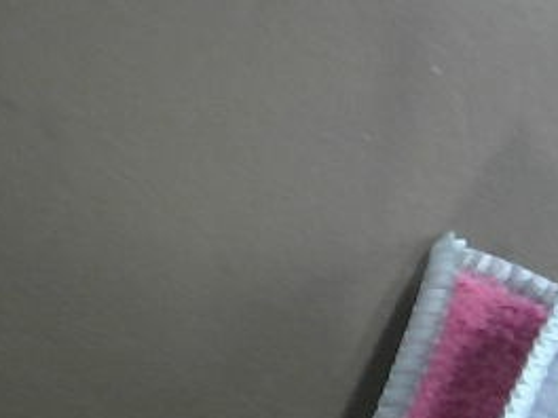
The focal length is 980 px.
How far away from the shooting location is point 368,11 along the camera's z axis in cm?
18.9

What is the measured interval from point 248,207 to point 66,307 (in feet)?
0.120

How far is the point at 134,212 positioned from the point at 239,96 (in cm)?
2.9

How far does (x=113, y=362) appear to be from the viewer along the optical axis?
17.5 cm

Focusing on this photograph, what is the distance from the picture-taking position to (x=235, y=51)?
0.604 feet

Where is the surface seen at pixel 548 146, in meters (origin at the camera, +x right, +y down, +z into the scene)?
(0.053, -0.012, 0.190)

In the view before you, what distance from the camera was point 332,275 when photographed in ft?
0.596

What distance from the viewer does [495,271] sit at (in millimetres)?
182

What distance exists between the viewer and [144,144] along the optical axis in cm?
18.0

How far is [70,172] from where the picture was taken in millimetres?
177

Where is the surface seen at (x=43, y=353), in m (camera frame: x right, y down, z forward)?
(-0.041, 0.025, 0.173)

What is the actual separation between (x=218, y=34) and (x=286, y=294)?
5.0 cm

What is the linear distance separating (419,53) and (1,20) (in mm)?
78

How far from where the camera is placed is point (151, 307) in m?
0.176

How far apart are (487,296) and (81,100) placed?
82 mm

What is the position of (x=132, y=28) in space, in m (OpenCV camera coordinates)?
(-0.027, -0.033, 0.182)

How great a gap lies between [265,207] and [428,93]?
0.039 meters

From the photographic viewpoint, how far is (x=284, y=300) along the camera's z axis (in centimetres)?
18.0
